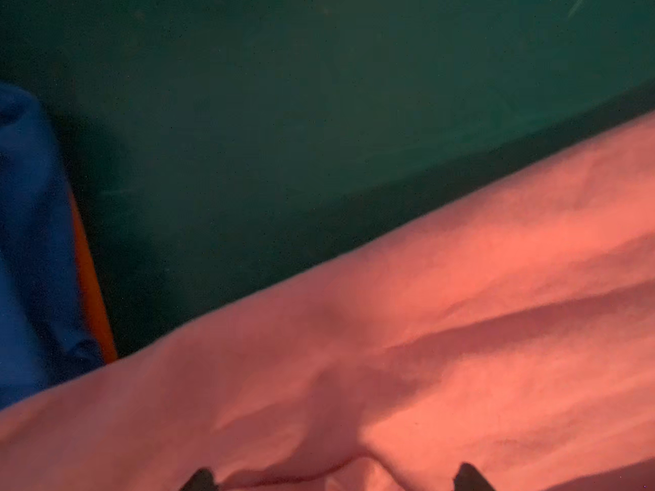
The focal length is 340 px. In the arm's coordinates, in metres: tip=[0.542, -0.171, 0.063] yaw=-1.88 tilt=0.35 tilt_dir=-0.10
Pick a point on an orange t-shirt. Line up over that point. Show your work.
Orange t-shirt: at (85, 265)
Going straight down, the gripper lands at: (340, 382)
Gap right in the image ≈ -0.092 m
Gap up in the image ≈ 0.048 m
Image right, in the arm's axes = (cos(yaw), sin(yaw)) = (cos(-1.88), sin(-1.88)) = (-0.304, -0.953)
Image up, in the arm's axes = (-sin(yaw), cos(yaw)) = (0.953, -0.304)
Move = gap right · image right + gap up · image up = -0.092 · (-0.304, -0.953) + 0.048 · (0.953, -0.304) = (0.074, 0.073) m
Goal = tip + move = (0.542, -0.171) + (0.074, 0.073) = (0.616, -0.098) m
Length of the move = √(0.074² + 0.073²) = 0.104 m
Lined up already (within 0.02 m)? 0.104 ≥ 0.02, so no
